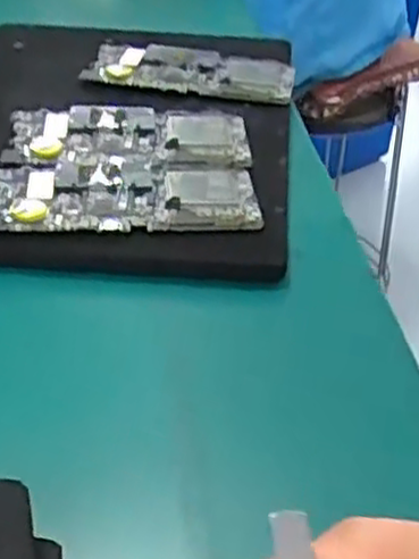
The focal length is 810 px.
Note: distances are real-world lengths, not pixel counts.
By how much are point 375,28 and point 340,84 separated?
0.088 m

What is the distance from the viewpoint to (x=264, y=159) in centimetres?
52.5

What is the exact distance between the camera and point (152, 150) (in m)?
0.517

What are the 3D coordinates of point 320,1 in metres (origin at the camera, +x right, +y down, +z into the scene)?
(0.142, -0.353, 1.062)

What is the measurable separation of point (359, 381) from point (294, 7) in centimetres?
68.4

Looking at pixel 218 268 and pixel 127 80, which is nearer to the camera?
pixel 218 268

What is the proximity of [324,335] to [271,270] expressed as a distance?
0.211 feet

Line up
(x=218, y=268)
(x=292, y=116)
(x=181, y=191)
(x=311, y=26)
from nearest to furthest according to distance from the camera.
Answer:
1. (x=218, y=268)
2. (x=181, y=191)
3. (x=292, y=116)
4. (x=311, y=26)

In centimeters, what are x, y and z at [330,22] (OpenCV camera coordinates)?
(15.9, -33.4, 108.3)

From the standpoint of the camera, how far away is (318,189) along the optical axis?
1.716ft

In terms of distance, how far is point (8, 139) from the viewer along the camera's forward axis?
524 millimetres

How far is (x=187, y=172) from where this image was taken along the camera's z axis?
0.500 meters

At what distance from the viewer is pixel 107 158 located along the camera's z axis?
1.655 ft

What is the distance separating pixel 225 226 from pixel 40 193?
105 mm

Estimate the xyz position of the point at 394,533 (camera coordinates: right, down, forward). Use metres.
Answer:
(0.053, 0.073, 0.228)

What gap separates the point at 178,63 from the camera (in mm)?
619

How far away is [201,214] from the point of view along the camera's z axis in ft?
1.520

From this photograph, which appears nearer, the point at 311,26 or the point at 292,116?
the point at 292,116

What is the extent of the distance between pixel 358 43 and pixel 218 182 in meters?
0.721

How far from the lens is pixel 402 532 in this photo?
0.229 metres

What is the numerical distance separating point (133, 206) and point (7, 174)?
0.078 meters

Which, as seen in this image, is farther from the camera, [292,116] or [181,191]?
[292,116]

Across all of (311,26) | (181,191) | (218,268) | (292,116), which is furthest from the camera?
(311,26)
